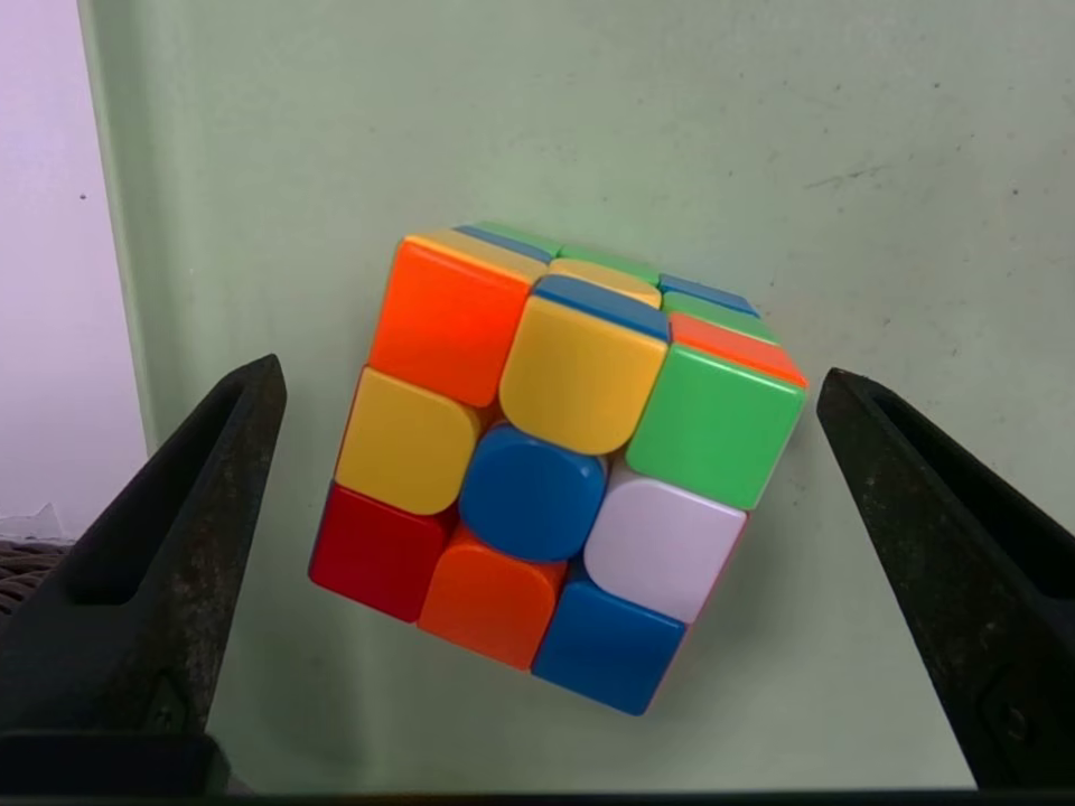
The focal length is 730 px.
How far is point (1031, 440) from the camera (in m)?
0.135
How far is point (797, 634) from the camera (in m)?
0.157
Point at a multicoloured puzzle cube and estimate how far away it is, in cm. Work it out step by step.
Pixel: (577, 406)
Endpoints: (360, 375), (742, 528)
Size in the image = √((742 − 360)² + (528 − 375)²) = 412 px
Real size ≈ 5.5 cm
Depth = focal length × real size / size in the image = 730 × 5.5 / 412 = 9.7 cm
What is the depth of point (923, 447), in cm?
10.1
